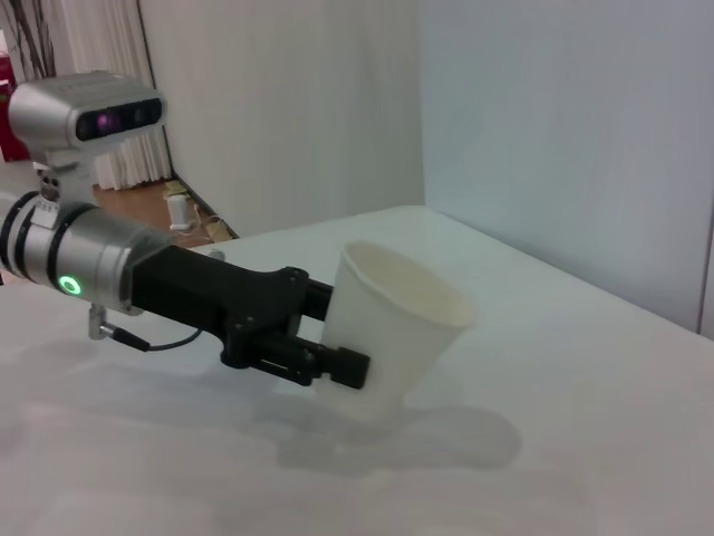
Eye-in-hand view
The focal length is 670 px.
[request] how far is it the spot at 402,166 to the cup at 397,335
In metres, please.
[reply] 0.730
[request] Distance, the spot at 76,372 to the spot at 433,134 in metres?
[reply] 0.472
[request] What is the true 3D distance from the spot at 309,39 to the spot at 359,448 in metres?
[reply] 1.032
